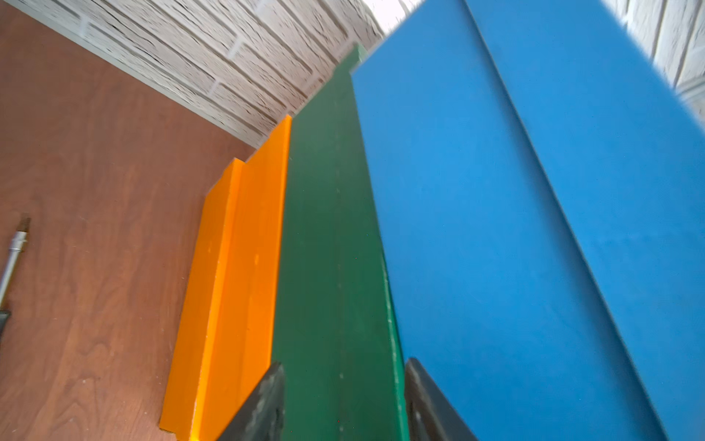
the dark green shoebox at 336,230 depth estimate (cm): 18.7
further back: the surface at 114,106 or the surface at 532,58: surface at 114,106
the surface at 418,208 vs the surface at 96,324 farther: surface at 96,324
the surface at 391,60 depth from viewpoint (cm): 18.9
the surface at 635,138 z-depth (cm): 8.6
